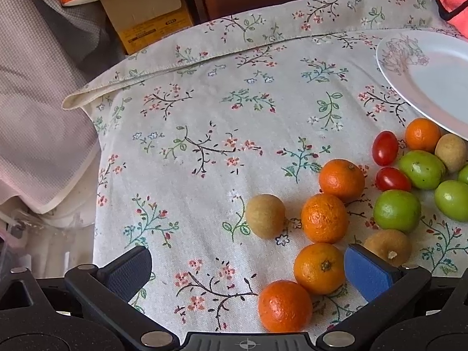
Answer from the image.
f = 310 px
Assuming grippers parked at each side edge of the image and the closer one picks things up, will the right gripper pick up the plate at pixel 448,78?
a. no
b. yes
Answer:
b
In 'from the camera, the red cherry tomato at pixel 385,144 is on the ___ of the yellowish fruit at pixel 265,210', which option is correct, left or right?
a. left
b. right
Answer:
b
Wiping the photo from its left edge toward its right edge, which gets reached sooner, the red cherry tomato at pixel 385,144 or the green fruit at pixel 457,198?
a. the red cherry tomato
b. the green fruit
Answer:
a
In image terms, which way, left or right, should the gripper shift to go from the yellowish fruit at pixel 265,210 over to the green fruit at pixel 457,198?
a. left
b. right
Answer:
b
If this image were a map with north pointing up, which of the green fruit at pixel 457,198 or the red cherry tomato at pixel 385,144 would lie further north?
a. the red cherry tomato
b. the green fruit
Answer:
a
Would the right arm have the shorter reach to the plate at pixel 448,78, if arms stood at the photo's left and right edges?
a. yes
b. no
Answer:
a
